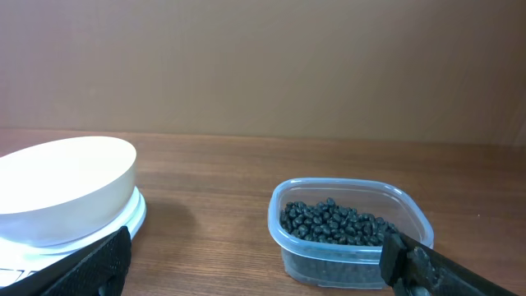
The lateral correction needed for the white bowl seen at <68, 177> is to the left.
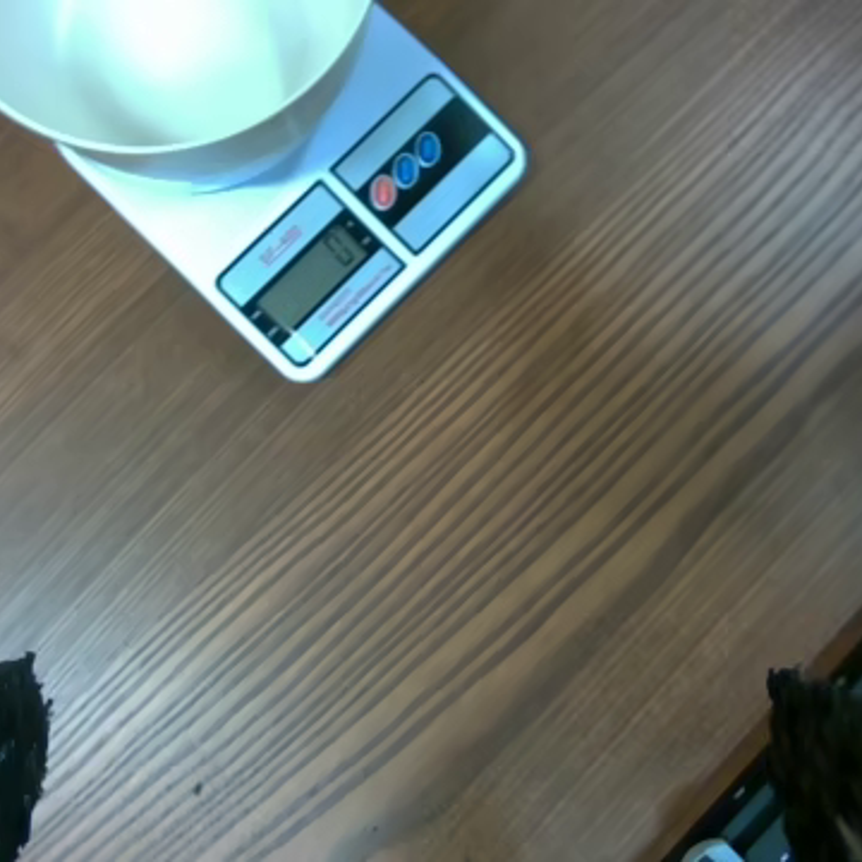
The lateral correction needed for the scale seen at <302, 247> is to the left.
